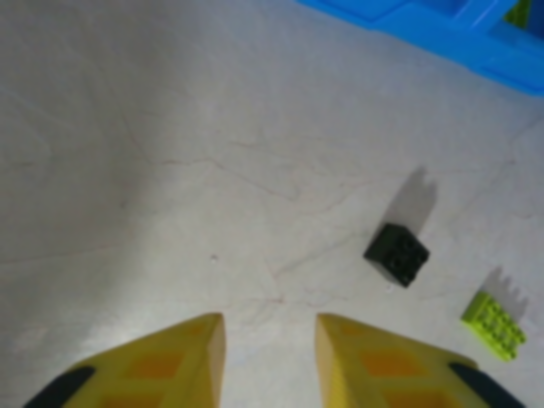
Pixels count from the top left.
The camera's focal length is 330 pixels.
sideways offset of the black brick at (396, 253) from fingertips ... right 9 centimetres
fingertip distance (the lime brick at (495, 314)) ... 27 centimetres
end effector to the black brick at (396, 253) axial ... 12 centimetres
